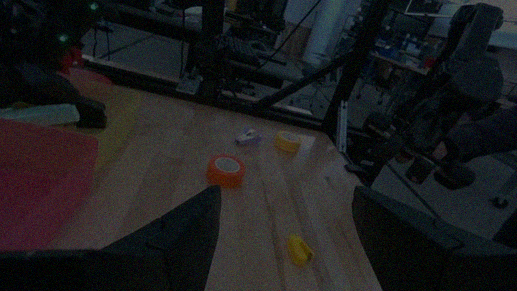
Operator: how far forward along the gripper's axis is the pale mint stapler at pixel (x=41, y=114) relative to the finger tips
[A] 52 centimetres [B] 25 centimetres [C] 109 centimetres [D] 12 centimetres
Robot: B
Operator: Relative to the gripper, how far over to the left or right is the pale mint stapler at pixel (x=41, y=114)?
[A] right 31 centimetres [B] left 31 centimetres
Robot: B
